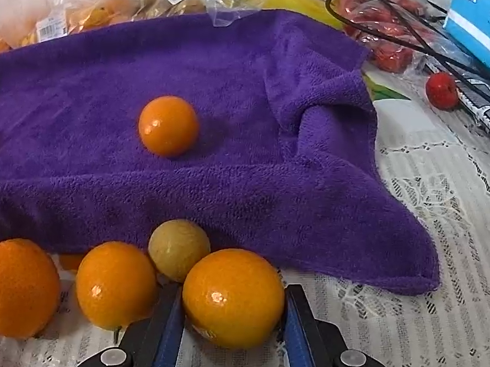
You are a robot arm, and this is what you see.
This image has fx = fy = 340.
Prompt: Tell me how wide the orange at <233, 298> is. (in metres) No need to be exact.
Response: ~0.03 metres

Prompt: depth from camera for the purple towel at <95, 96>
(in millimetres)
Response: ~237 millimetres

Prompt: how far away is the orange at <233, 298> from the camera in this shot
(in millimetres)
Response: ~101 millimetres

